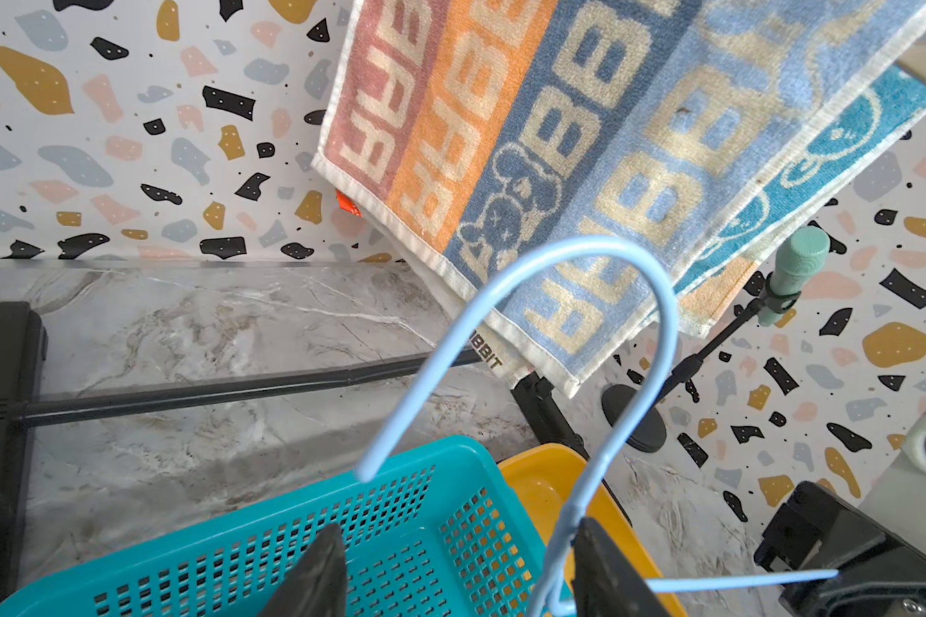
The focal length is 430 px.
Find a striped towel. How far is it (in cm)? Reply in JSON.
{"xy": [595, 67], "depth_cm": 19.8}
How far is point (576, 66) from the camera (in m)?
0.205
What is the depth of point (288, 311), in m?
0.570
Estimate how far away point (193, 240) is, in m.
0.552
